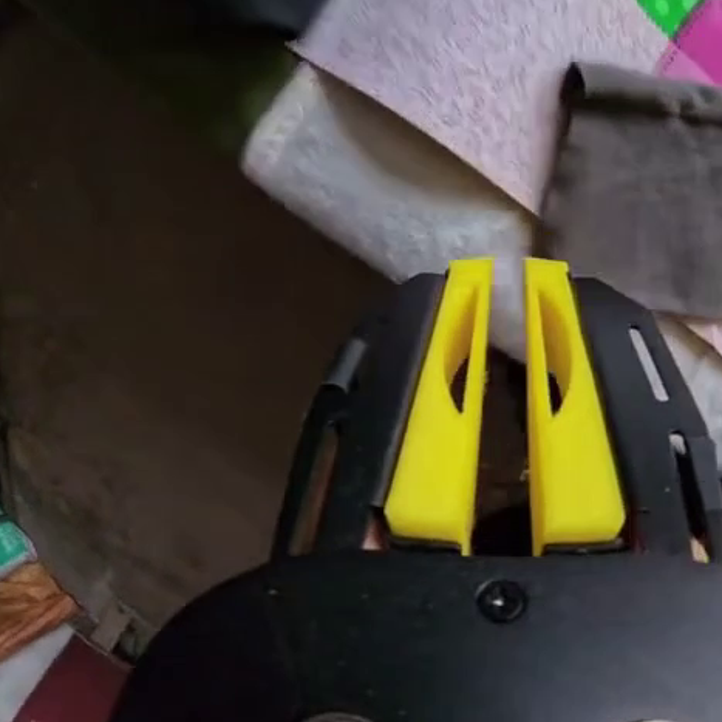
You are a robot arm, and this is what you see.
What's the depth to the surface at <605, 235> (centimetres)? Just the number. 13.9
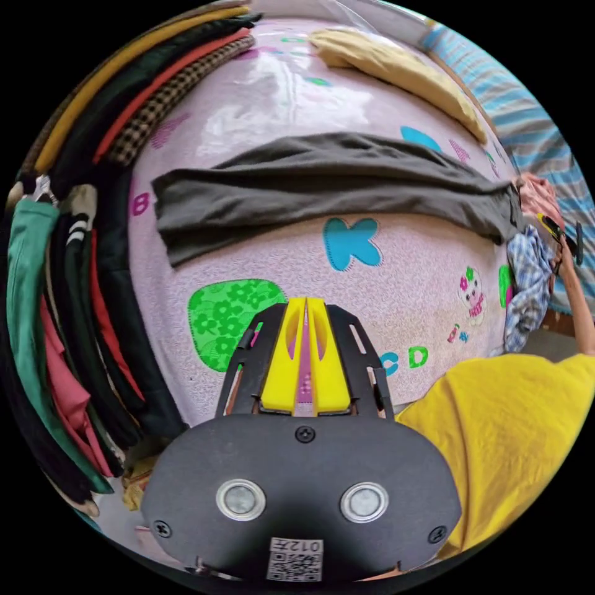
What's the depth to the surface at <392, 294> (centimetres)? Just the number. 24.9
